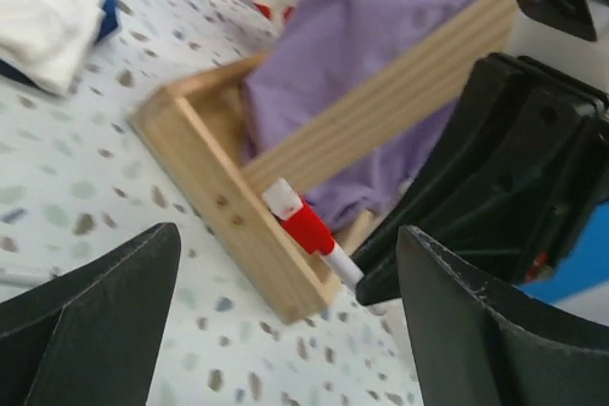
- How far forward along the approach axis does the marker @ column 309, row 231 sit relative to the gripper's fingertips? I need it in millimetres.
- approx. 14mm
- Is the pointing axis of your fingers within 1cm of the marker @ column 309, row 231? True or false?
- false
